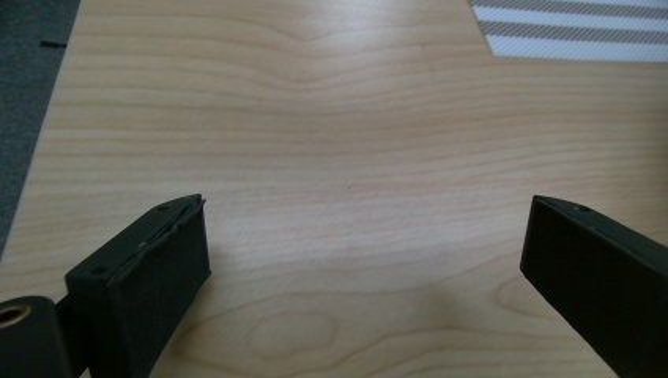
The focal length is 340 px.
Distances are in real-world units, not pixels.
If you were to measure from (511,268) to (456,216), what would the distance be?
0.025 m

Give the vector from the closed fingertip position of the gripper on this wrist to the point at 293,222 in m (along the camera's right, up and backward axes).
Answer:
(-0.023, -0.004, -0.001)

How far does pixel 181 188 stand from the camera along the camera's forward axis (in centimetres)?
11.4

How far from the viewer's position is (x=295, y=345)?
9.8 cm

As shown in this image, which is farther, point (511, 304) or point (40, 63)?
point (40, 63)

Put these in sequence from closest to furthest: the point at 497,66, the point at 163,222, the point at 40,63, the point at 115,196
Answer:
the point at 163,222, the point at 115,196, the point at 497,66, the point at 40,63

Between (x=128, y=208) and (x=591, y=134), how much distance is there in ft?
0.626

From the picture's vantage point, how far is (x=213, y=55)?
0.140 meters

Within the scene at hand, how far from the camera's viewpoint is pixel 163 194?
0.112 meters

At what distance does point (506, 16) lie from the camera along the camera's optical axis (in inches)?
7.23

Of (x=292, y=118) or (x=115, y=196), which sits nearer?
(x=115, y=196)

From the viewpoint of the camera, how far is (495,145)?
0.467 ft

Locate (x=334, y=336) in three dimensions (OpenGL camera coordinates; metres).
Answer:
(0.000, -0.043, -0.101)

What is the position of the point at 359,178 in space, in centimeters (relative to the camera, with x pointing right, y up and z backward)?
(0.9, 0.4, -12.5)

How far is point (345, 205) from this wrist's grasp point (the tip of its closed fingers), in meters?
0.009

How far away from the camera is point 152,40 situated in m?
0.139

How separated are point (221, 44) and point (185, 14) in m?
0.023

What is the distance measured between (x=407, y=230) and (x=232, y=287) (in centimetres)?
6.0

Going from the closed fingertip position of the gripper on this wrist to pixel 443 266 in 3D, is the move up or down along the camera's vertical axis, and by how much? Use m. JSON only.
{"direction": "down", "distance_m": 0.019}

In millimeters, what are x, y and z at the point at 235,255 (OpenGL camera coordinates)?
(-31, -21, -107)

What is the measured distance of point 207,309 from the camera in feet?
0.324

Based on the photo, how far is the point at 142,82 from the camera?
0.129 m

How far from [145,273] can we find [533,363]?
0.113 metres

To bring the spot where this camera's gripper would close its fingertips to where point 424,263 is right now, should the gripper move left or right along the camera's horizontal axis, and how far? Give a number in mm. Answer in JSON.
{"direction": "right", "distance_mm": 21}

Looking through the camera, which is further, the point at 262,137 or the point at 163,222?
the point at 262,137

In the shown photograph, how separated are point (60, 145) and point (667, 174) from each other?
24.1 cm

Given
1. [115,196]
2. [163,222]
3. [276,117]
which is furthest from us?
[276,117]
